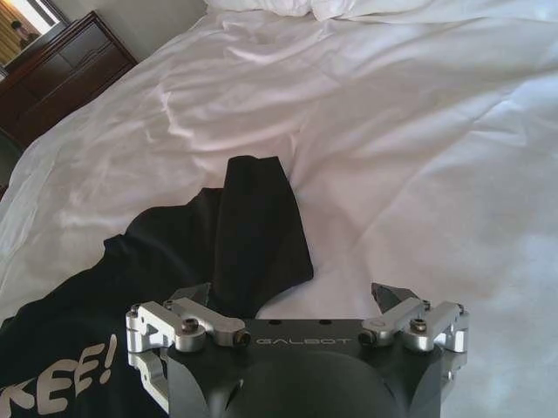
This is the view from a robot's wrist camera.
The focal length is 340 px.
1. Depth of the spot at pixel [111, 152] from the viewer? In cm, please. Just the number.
77.9
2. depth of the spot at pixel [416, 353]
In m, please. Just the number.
0.114
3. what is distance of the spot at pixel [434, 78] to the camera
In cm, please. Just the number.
34.7
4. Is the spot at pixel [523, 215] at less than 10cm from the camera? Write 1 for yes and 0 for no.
0
